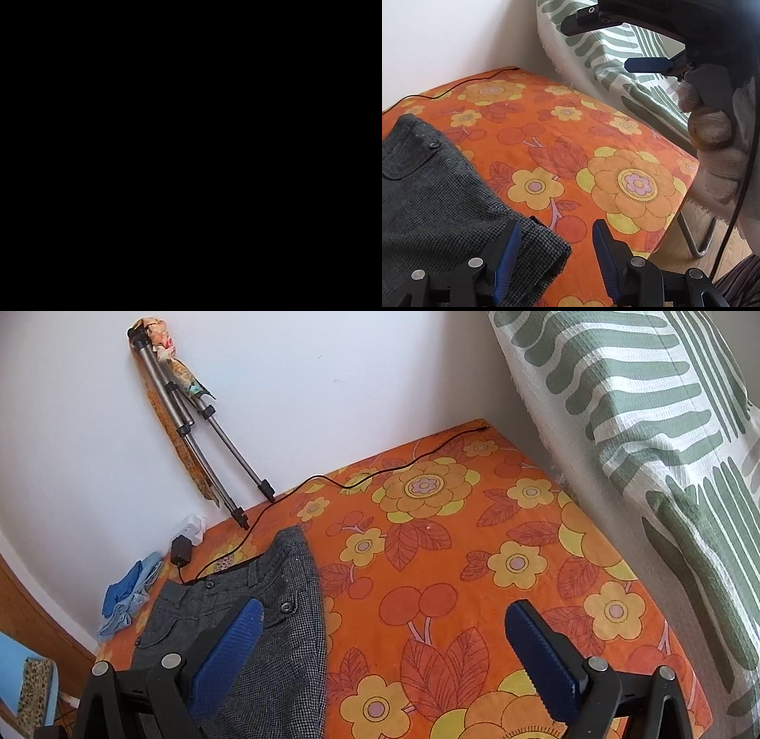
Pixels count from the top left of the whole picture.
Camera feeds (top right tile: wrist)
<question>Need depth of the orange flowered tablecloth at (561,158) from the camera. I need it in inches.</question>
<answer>11.5 in, roughly.</answer>
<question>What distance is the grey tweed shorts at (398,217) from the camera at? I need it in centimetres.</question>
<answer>15.1 cm or so.</answer>
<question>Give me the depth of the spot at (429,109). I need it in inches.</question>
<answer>Approximately 14.6 in.</answer>
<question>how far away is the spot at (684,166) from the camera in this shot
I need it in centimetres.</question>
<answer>Depth: 32.3 cm.</answer>
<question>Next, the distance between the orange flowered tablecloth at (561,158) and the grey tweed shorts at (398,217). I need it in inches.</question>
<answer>It comes to 9.2 in.</answer>
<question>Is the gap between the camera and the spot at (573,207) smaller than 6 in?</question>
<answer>no</answer>
